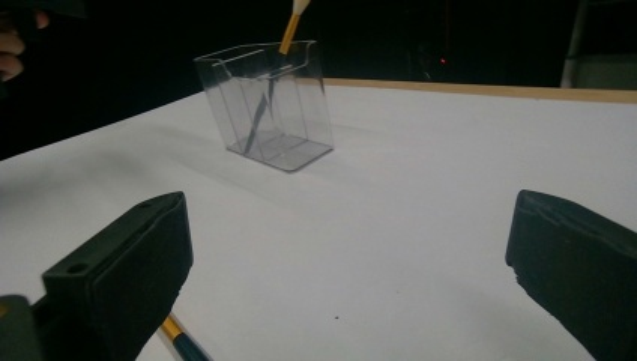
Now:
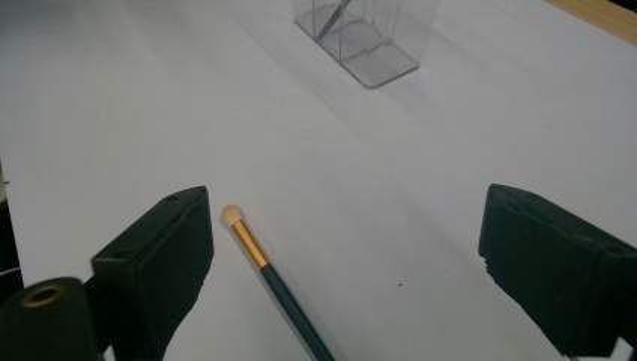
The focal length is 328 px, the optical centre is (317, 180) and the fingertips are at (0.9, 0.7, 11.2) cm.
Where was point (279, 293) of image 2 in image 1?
[191, 359]
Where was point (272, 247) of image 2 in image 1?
[191, 318]
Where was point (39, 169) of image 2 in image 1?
out of view
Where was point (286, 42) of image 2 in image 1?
[219, 164]
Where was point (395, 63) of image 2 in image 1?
[311, 151]
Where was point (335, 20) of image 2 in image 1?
[253, 138]
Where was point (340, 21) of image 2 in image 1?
[257, 138]
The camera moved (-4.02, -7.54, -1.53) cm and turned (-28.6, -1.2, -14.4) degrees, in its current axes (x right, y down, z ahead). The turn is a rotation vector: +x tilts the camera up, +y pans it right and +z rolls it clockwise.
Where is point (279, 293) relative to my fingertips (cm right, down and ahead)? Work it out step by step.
Same point in image 1: (191, 359)
Lens distortion: small
Without the rotation = (191, 359) rotated by (28.6, 1.2, 14.4) degrees = (195, 150)
Disparity in y = 150 - 293 = -143 px
Pixels from centre = 150 - 180 = -30 px
Depth = (focal length * move down - pixels from centre * move ahead) / disparity = (328 * (-7.54) - (-30) * (-1.53)) / (-143) = (-2473.12 - 45.9) / (-143) = -2519.02 / (-143) = 17.6 cm
Right of the camera = (x - centre x) * depth / focal length = (279 - 317) * 17.6 / 328 = -2.0 cm
Down from the camera = (y - centre y) * depth / focal length = (293 - 180) * 17.6 / 328 = 6.1 cm
From the fingertips = (right, down, depth) - fingertips = (-2.0, 6.1, 17.6) - (0.9, 0.7, 11.2) = (-2.9, 5.4, 6.4) cm
Between the fingers? no
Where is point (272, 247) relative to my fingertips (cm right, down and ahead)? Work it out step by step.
Same point in image 1: (191, 318)
Lens distortion: small
Without the rotation = (191, 318) rotated by (28.6, 1.2, 14.4) degrees = (197, 116)
Disparity in y = 116 - 247 = -131 px
Pixels from centre = 116 - 180 = -64 px
Depth = (focal length * move down - pixels from centre * move ahead) / disparity = (328 * (-7.54) - (-64) * (-1.53)) / (-131) = (-2473.12 - 97.92) / (-131) = -2571.04 / (-131) = 19.6 cm
Right of the camera = (x - centre x) * depth / focal length = (272 - 317) * 19.6 / 328 = -2.7 cm
Down from the camera = (y - centre y) * depth / focal length = (247 - 180) * 19.6 / 328 = 4.0 cm
From the fingertips = (right, down, depth) - fingertips = (-2.7, 4.0, 19.6) - (0.9, 0.7, 11.2) = (-3.6, 3.3, 8.4) cm
Between the fingers? no
